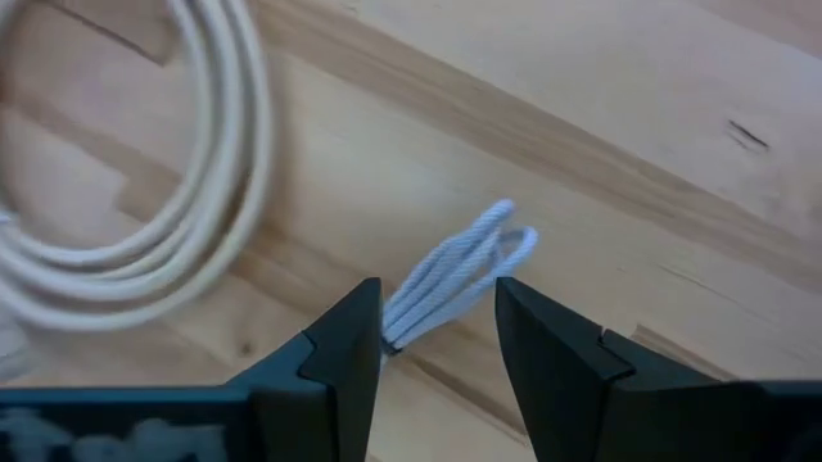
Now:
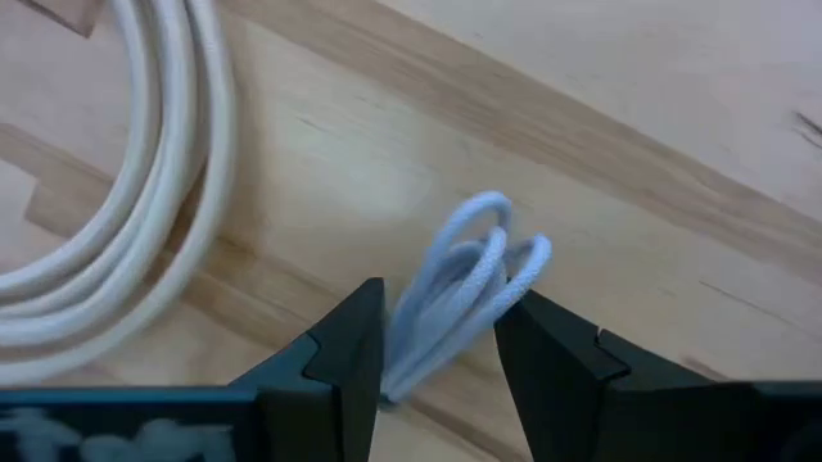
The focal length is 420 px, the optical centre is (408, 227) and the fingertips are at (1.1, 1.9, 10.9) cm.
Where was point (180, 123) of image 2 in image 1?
[233, 133]
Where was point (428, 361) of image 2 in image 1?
[423, 324]
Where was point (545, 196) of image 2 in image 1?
[524, 192]
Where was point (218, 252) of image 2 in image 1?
[261, 233]
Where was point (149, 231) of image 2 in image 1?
[208, 217]
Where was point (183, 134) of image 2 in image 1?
[235, 141]
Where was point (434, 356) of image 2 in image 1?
[428, 321]
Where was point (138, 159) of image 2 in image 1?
[202, 161]
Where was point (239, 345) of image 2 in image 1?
[274, 308]
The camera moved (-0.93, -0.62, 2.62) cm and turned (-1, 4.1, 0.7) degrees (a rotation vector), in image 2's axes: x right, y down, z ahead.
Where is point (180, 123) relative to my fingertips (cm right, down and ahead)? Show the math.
In image 1: (233, 133)
Lens distortion: small
Without the rotation = (233, 133) rotated by (1, -4.1, -0.7) degrees = (195, 124)
Disparity in x = 195 − 180 = 15 px
Pixels from centre = 195 − 408 = -213 px
Depth = (focal length × move right − pixels from centre × move ahead) ÷ disparity = (420 × (-0.93) − (-213) × 2.62) ÷ 15 = (-390.6 − (-558.06)) ÷ 15 = 167.46 ÷ 15 = 11.2 cm
Right of the camera = (x − centre x) × depth ÷ focal length = (180 − 408) × 11.2 ÷ 420 = -6.1 cm
Down from the camera = (y − centre y) × depth ÷ focal length = (123 − 227) × 11.2 ÷ 420 = -2.8 cm
Offset = (right, down, depth) − fingertips = (-6.1, -2.8, 11.2) − (1.1, 1.9, 10.9) = (-7.2, -4.7, 0.3) cm
If I closed now, would that point be between the fingertips? no
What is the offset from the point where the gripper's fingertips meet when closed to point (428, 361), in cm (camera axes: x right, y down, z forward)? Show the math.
In image 1: (423, 324)
Lens distortion: small
Without the rotation = (423, 324) rotated by (1, -4.1, -0.7) degrees = (394, 316)
Disparity in y = 316 − 361 = -45 px
Pixels from centre = 316 − 227 = 89 px
Depth = (focal length × move down − pixels from centre × move ahead) ÷ disparity = (420 × (-0.62) − 89 × 2.62) ÷ (-45) = (-260.4 − 233.18) ÷ (-45) = -493.58 ÷ (-45) = 11.0 cm
Right of the camera = (x − centre x) × depth ÷ focal length = (428 − 408) × 11.0 ÷ 420 = 0.5 cm
Down from the camera = (y − centre y) × depth ÷ focal length = (361 − 227) × 11.0 ÷ 420 = 3.5 cm
Offset = (right, down, depth) − fingertips = (0.5, 3.5, 11.0) − (1.1, 1.9, 10.9) = (-0.6, 1.6, 0.1) cm
If I closed now, would that point be between the fingertips? maybe
